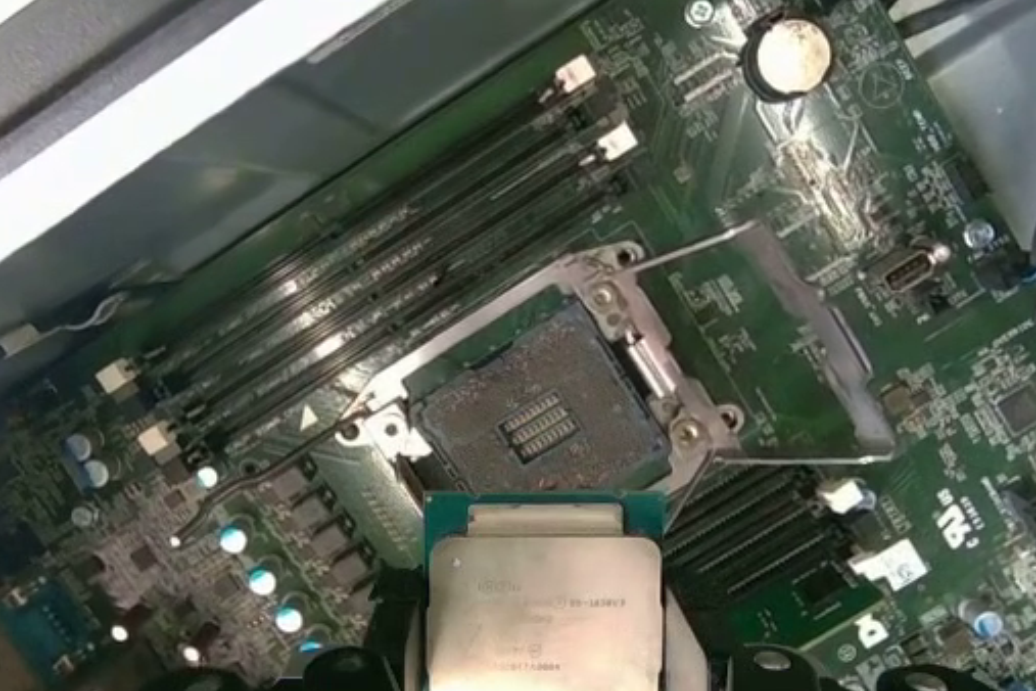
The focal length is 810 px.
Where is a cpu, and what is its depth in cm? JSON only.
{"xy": [544, 618], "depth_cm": 14.8}
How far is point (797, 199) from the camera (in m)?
0.229
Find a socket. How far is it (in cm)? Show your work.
Location: (540, 413)
Opposite edges: (464, 480), (625, 375)
Apparent size = sqrt((625 - 464)^2 + (480 - 375)^2) = 192 px
True size: about 5.6 cm
Distance = focal length * true size / apparent size = 810 * 5.6 / 192 = 23.6 cm
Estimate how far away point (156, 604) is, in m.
0.245
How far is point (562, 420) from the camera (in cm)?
23.4
